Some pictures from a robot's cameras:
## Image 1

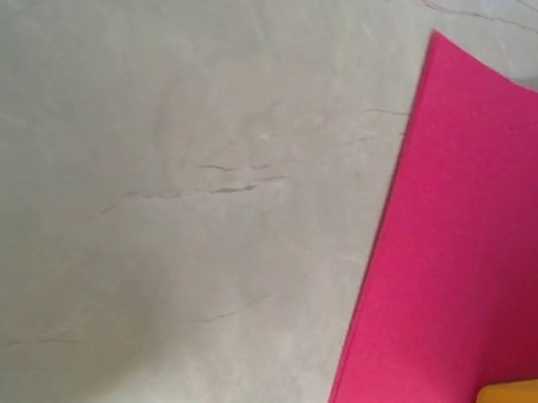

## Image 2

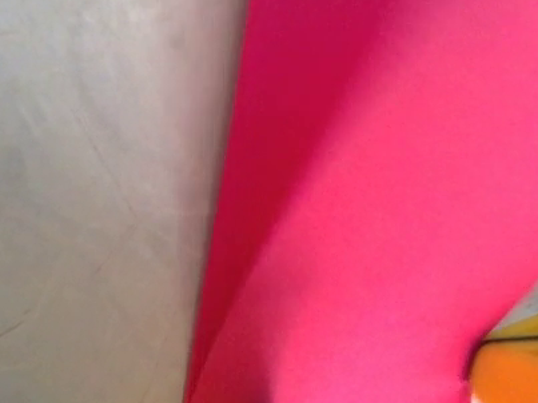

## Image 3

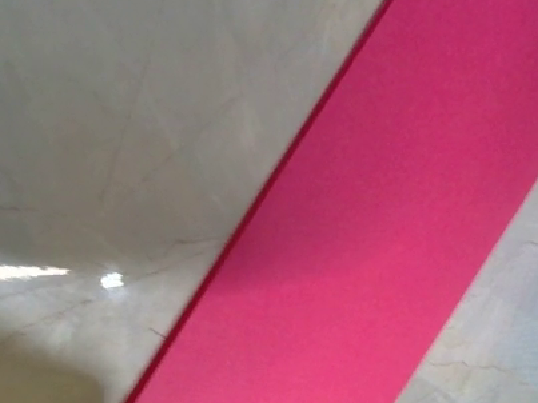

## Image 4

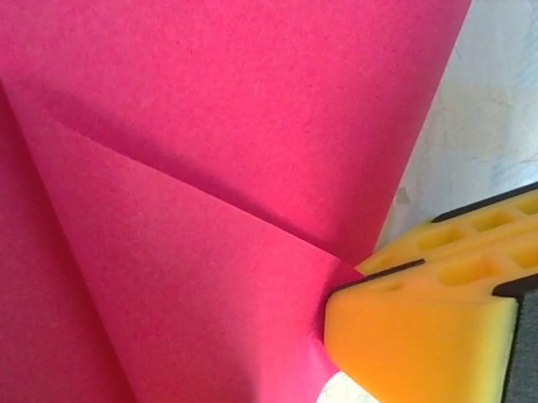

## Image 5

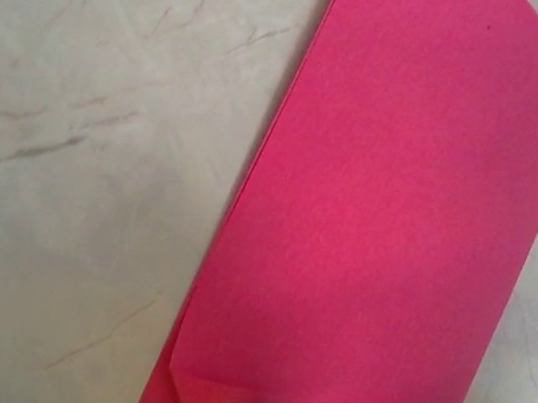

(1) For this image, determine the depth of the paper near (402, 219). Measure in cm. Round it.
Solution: 11
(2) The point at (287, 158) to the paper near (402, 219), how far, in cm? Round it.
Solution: 3
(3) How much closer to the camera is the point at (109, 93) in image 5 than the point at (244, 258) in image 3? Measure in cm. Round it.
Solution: 3
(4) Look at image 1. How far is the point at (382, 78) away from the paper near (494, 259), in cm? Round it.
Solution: 7
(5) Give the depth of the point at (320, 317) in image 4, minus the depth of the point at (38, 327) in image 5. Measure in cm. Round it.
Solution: 4
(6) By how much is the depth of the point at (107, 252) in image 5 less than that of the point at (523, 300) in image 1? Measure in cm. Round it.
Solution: 10
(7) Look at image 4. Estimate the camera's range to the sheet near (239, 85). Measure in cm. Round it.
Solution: 8
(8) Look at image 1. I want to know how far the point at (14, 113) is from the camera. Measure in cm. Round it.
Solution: 8
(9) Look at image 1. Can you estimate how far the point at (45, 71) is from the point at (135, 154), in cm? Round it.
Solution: 2
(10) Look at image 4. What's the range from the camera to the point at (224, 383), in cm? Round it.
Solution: 9
